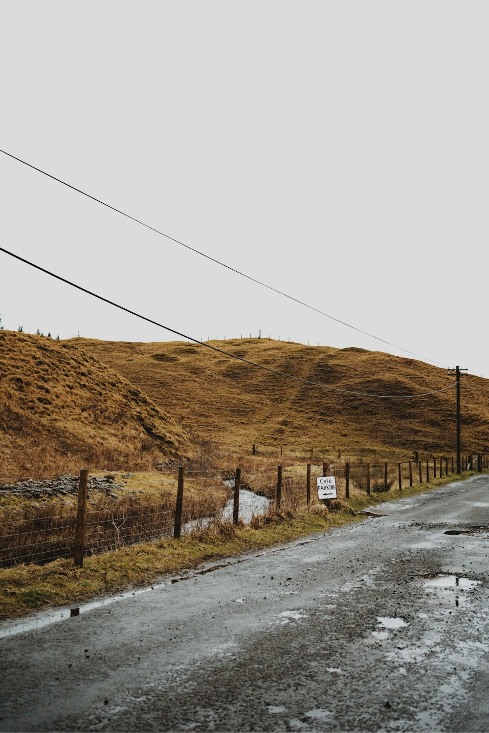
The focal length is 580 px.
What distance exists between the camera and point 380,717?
456cm

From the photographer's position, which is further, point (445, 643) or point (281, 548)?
point (281, 548)

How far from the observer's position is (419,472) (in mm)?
36281

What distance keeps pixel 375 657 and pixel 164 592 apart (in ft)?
12.3

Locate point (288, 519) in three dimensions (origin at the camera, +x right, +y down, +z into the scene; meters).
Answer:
(1.26, 4.38, 16.58)

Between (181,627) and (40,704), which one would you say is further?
(181,627)

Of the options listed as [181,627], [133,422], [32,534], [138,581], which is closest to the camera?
[181,627]

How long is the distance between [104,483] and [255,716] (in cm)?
1543

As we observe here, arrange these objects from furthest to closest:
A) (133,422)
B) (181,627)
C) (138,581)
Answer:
1. (133,422)
2. (138,581)
3. (181,627)

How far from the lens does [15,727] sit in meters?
4.32

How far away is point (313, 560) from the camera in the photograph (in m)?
11.4

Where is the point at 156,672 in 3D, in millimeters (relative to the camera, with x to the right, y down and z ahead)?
(-825, 2874, 5453)

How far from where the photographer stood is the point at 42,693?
16.2 feet

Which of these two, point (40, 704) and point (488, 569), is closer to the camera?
point (40, 704)

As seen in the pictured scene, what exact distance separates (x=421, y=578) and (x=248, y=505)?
12.3 meters

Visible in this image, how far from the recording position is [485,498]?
1051 inches

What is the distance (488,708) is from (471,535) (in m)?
11.2

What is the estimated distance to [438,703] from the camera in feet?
15.9

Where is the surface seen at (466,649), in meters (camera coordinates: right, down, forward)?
(2.38, 3.03, 6.22)

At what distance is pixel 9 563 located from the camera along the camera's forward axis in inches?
417

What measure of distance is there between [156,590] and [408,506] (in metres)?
16.6

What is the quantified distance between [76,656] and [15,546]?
5816mm

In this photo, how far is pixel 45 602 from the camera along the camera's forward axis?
26.1 ft
